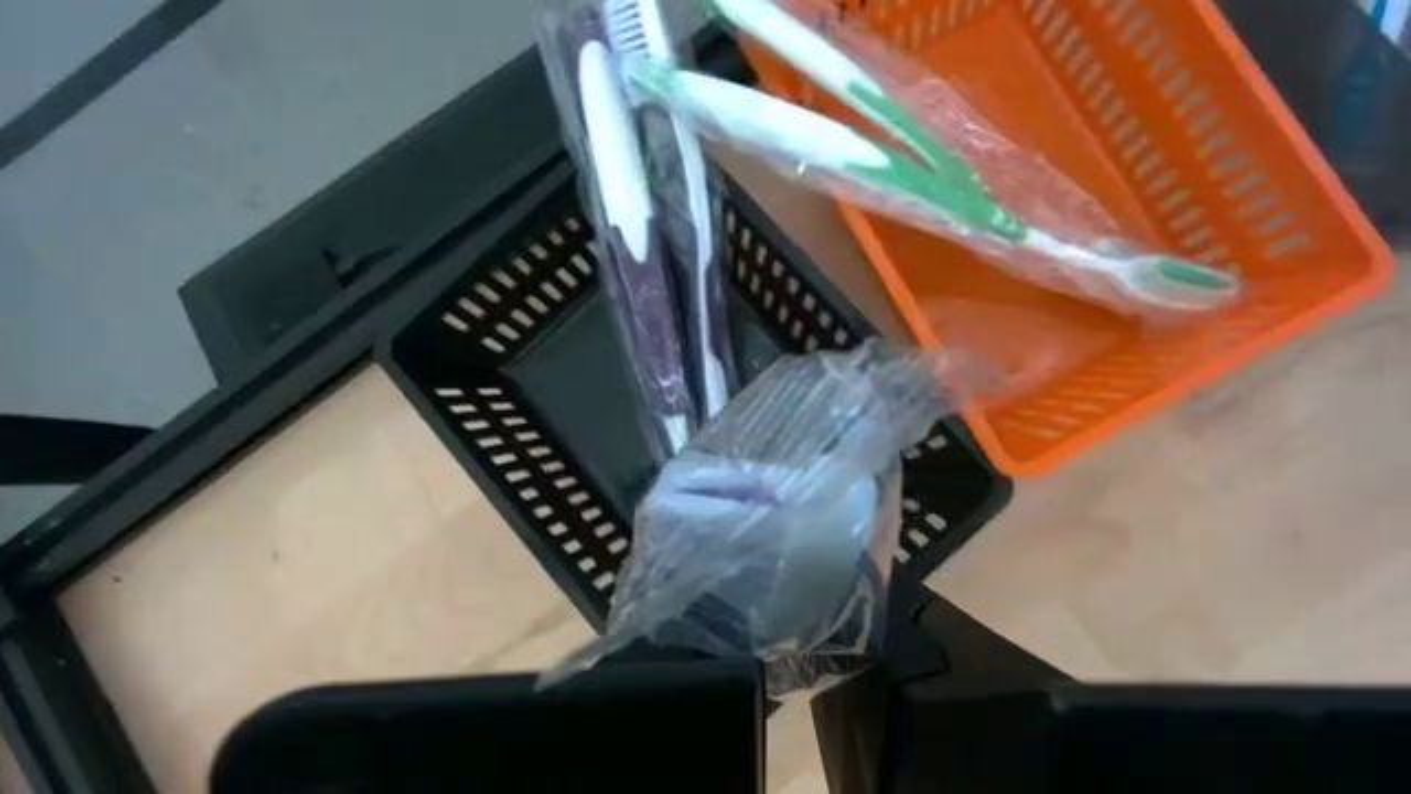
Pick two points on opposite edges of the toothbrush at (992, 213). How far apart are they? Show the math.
True size: about 18.0 cm
Endpoints: (625, 64), (1215, 304)
Size in pixels = sqrt((1215 - 625)^2 + (304 - 64)^2) = 637 px
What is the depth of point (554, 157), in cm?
22.8
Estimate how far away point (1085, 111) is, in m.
0.24
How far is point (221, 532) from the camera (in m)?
0.26
